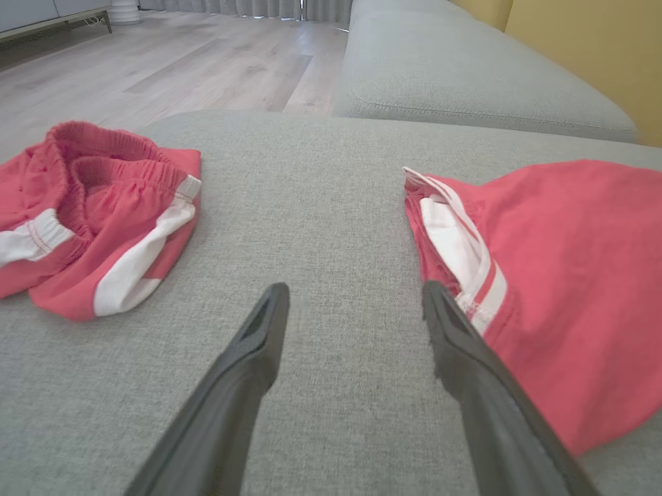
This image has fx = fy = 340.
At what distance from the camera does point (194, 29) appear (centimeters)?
263.6 cm
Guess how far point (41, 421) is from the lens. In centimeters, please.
14.4 cm
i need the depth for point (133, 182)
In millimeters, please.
201 mm
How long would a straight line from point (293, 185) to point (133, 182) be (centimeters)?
10.9 cm
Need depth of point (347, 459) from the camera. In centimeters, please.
13.2 cm
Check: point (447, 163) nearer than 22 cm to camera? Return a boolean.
false
